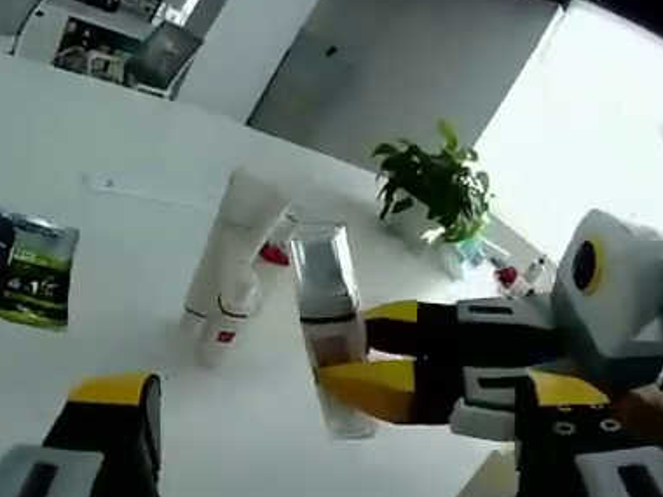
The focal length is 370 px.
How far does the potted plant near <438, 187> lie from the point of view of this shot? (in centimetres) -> Approximately 101.0 centimetres.
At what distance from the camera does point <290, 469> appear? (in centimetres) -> Its depth is about 29.4 centimetres.
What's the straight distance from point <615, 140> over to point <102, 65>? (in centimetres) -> Straight line: 324.7 centimetres.
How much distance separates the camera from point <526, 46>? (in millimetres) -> About 2151 millimetres.
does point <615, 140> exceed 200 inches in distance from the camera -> nope
